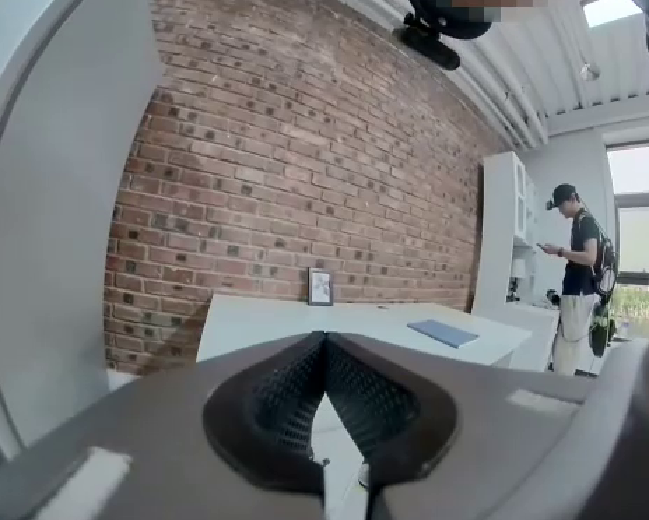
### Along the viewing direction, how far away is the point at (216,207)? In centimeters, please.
69

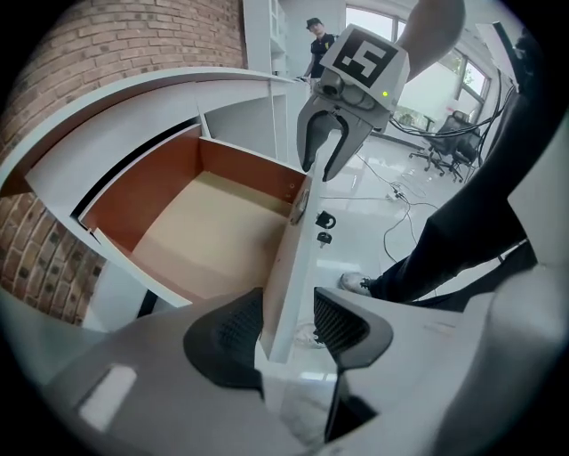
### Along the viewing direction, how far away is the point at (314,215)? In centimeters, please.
14

